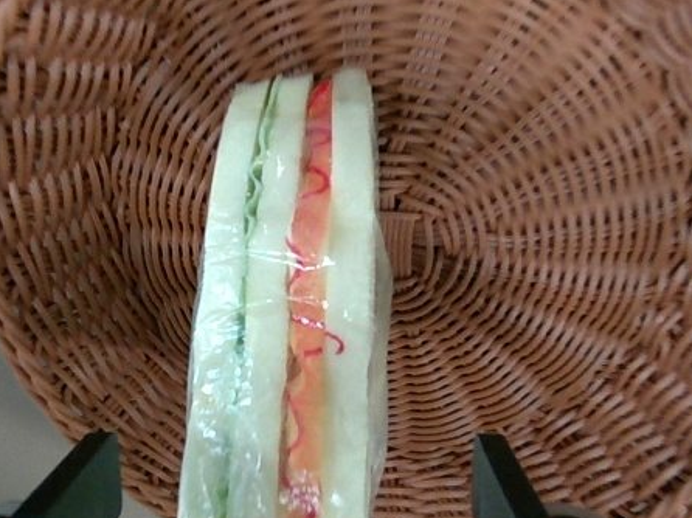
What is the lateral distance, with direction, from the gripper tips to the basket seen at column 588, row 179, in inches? right by 3.9 in
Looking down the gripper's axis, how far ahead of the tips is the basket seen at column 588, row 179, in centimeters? roughly 6.1 cm
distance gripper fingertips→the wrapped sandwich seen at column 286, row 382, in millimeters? roughly 18 mm
